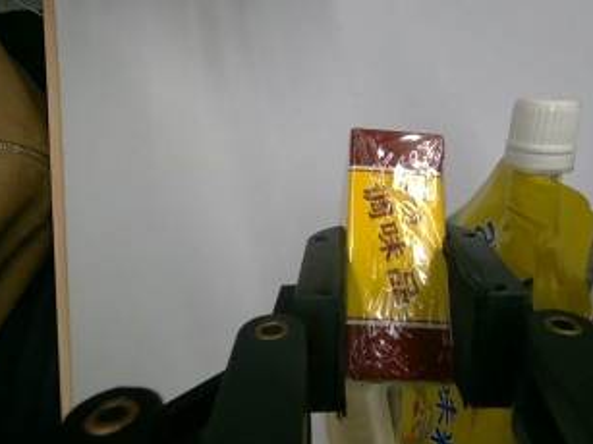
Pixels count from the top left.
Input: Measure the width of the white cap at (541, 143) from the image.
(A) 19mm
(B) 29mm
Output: A
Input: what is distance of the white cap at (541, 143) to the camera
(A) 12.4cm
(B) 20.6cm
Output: A
